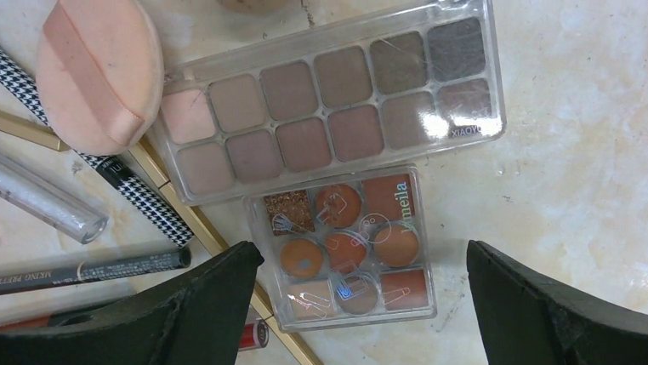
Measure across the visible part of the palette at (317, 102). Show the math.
True size ≈ 13.8 cm
Edges: (158, 140), (497, 60)
Apparent size = √((497 - 158)² + (140 - 60)²) = 348 px
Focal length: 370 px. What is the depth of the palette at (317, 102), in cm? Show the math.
Depth = focal length · true size / apparent size = 370 · 13.8 / 348 = 14.7 cm
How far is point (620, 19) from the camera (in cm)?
13.0
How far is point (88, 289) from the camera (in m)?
0.173
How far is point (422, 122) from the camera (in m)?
0.142
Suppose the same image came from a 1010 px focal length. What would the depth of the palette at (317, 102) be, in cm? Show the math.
Depth = focal length · true size / apparent size = 1010 · 13.8 / 348 = 40.1 cm
